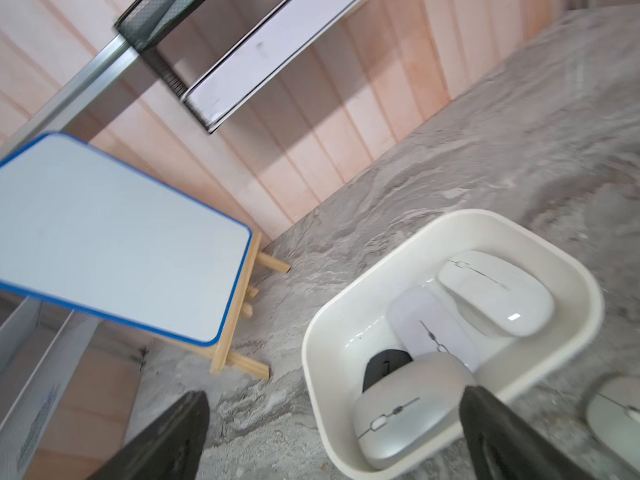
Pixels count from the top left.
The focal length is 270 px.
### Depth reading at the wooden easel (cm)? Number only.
33.2

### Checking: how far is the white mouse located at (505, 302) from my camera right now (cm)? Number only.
24.1

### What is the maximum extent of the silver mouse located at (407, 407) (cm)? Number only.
10.6

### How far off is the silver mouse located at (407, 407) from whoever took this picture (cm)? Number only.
21.3

